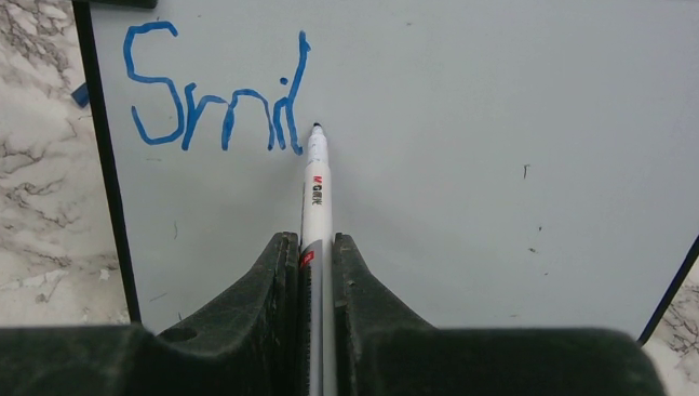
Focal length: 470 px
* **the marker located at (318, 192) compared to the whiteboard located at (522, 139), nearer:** marker
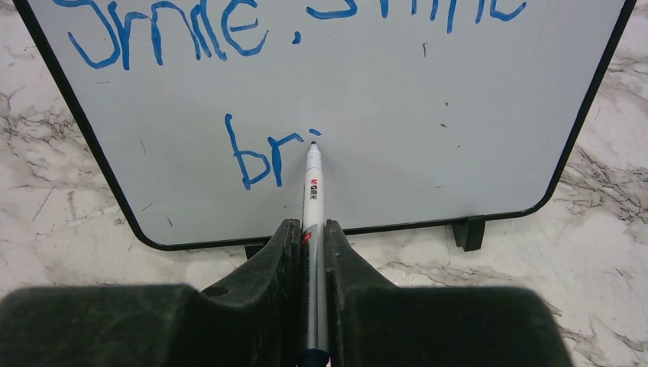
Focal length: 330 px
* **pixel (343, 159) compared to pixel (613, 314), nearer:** pixel (343, 159)
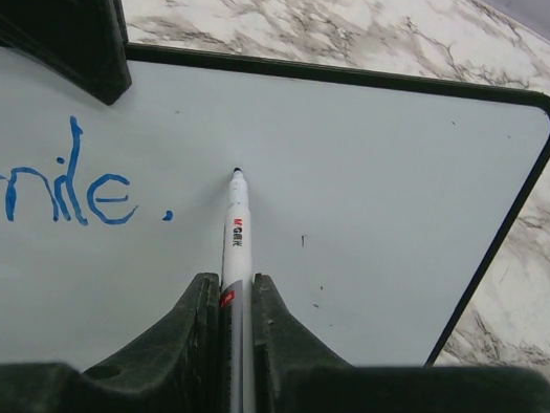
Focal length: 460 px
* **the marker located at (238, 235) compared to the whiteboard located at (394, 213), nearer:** marker
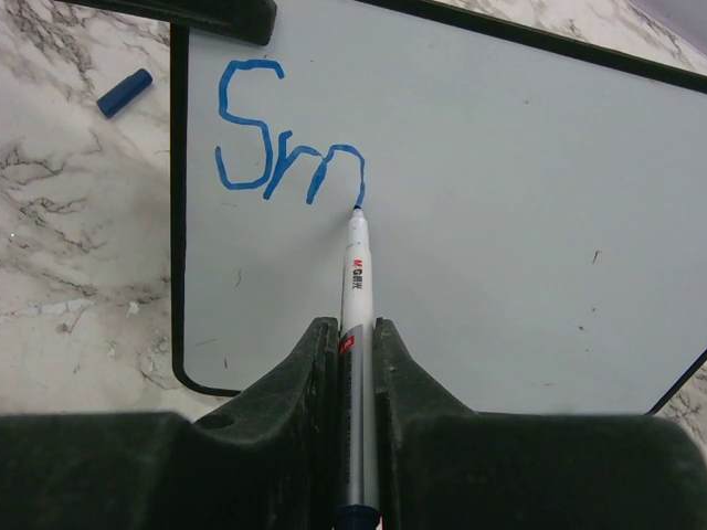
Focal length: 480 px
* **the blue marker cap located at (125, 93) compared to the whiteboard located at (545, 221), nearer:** whiteboard
